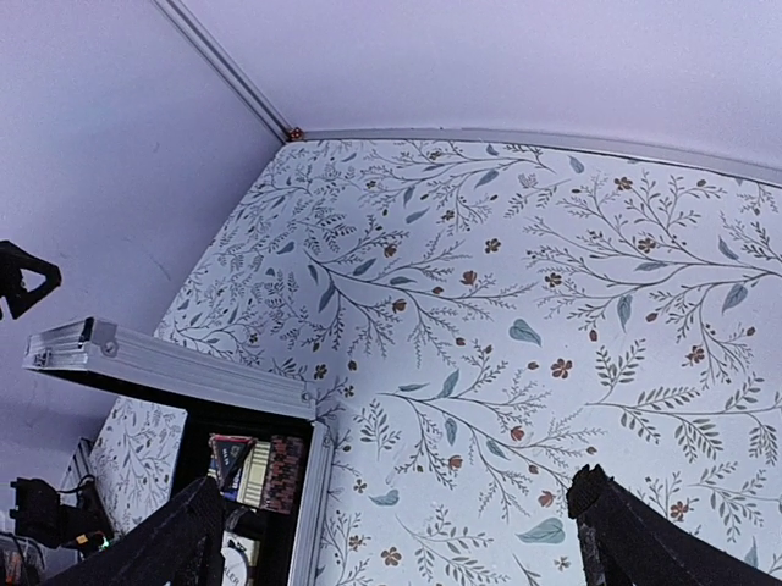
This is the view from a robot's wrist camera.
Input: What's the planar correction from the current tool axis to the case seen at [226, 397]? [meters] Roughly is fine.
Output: Move the gripper 0.12 m left and 0.09 m down.
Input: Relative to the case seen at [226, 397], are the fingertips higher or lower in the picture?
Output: In the picture, the fingertips appear lower than the case seen at [226, 397].
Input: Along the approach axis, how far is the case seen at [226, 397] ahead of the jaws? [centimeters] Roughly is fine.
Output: About 15 cm, forward only.
